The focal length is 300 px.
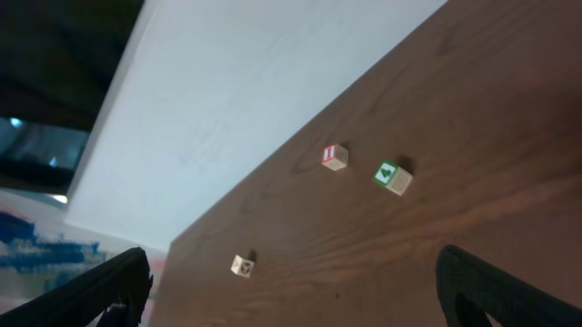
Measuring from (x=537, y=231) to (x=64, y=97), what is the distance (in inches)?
53.06

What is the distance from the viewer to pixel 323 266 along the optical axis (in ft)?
1.380

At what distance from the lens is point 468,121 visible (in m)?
0.336

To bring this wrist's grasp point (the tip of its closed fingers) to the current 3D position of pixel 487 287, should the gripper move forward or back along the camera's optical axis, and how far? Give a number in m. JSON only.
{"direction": "back", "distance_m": 0.026}

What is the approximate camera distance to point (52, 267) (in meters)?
1.050

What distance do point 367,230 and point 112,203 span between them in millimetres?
959

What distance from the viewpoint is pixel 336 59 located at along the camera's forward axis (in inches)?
22.15

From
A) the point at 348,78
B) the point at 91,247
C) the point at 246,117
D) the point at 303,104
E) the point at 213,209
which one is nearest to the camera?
the point at 348,78

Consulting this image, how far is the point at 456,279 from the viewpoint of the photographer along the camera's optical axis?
81 mm

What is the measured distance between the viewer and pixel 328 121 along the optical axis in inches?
22.60

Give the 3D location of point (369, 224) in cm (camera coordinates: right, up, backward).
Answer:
(10.7, -8.2, -38.7)

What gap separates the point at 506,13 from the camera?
0.356m

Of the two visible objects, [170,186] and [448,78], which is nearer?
[448,78]

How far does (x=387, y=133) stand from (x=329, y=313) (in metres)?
0.261

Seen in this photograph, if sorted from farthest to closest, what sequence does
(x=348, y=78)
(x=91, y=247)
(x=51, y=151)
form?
(x=91, y=247)
(x=51, y=151)
(x=348, y=78)

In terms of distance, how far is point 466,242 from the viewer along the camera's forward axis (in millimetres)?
284

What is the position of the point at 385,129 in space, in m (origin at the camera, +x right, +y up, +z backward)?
(0.145, 0.049, -0.440)

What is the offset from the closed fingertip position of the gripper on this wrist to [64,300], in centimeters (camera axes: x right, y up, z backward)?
(-5.1, 0.4, 2.9)

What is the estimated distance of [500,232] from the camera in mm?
264

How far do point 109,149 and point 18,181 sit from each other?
569 millimetres

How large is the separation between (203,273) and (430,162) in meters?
0.611

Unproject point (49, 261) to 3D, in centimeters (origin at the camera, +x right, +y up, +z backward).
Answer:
(-85.8, -35.7, -105.0)

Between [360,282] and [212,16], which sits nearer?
[360,282]

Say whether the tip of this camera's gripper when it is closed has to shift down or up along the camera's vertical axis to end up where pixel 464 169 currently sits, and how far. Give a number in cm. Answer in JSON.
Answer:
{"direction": "up", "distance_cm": 2.7}

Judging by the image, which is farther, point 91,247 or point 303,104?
point 91,247

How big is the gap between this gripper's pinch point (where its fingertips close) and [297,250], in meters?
0.402

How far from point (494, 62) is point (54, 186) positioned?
1.370 metres
